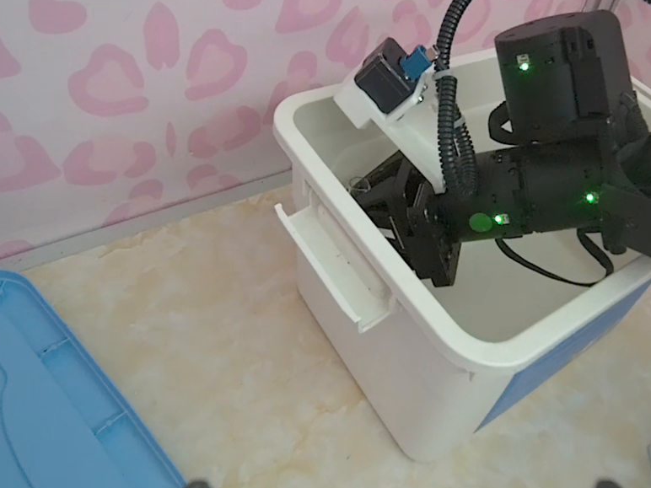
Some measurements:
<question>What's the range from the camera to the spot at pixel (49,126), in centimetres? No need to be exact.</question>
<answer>48</answer>
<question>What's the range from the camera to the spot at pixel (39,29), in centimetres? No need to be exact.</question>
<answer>43</answer>
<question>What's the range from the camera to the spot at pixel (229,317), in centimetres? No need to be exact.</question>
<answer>49</answer>
